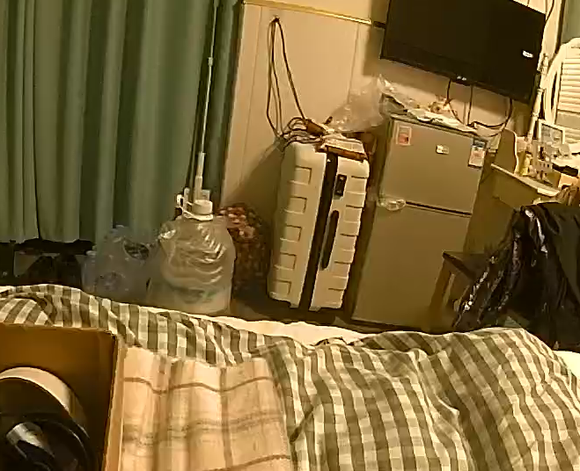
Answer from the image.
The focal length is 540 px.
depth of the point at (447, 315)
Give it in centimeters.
about 174.7 centimeters
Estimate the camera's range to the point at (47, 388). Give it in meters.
about 0.292 meters
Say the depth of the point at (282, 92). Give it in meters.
about 2.182 meters
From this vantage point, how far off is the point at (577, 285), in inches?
about 49.2 inches
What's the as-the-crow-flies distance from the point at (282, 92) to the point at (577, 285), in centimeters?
about 138.0 centimeters
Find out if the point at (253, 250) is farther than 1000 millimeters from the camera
yes
